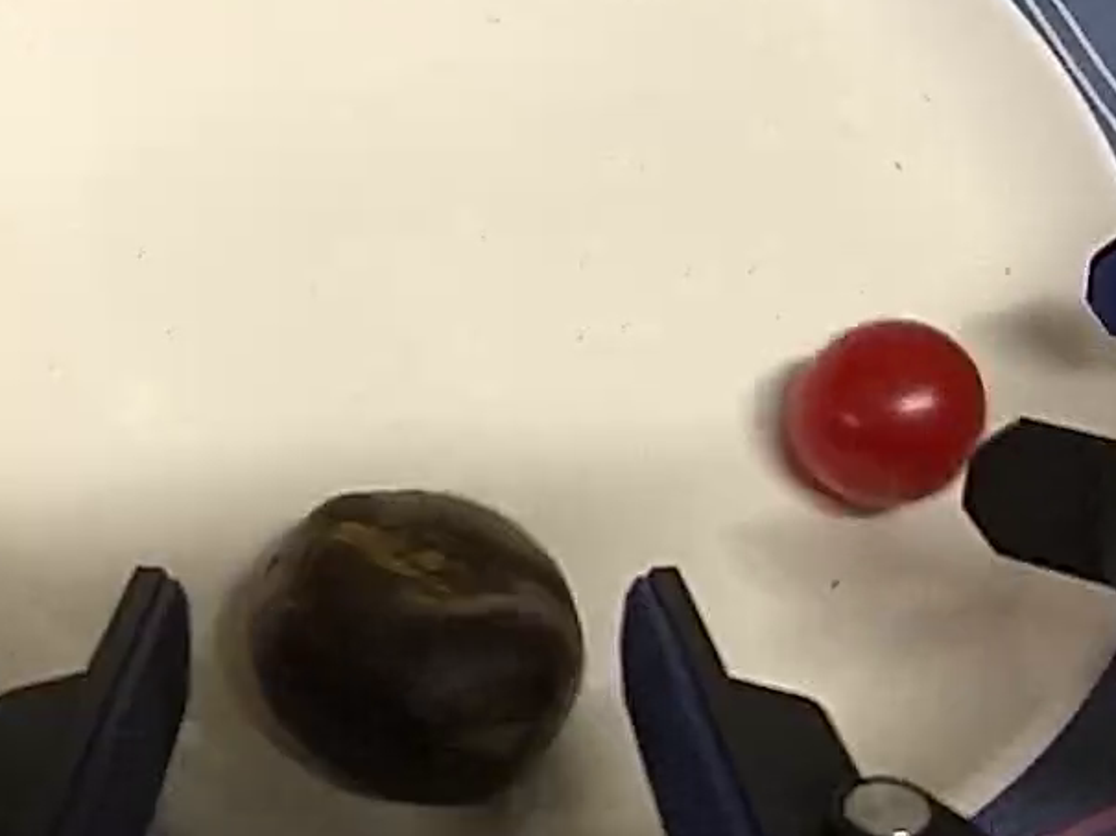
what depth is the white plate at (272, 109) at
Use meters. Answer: That's 0.20 m.
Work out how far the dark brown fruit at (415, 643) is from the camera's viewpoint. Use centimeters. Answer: Approximately 13 cm.
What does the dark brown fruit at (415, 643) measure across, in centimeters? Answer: Close to 4 cm.
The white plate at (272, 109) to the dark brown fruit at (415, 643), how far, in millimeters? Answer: Close to 110 mm.
